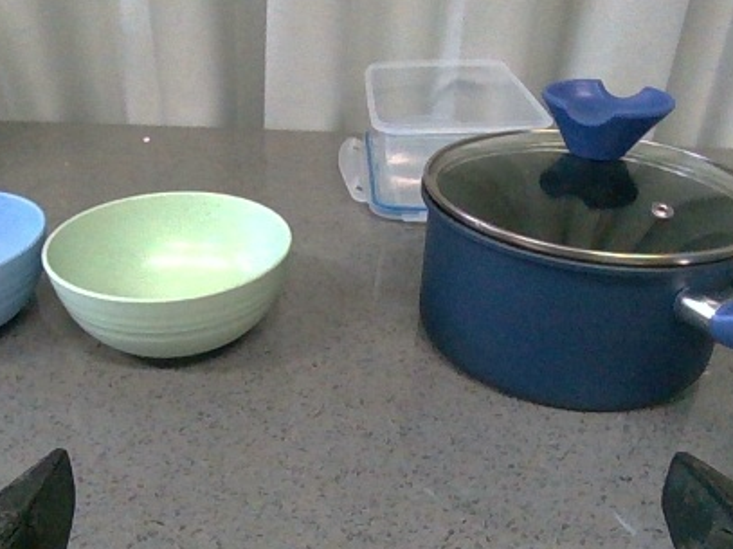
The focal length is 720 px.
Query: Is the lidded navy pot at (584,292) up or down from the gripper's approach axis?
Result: down
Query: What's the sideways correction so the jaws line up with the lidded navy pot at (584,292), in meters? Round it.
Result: right by 0.12
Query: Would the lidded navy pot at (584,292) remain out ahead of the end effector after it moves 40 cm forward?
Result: No
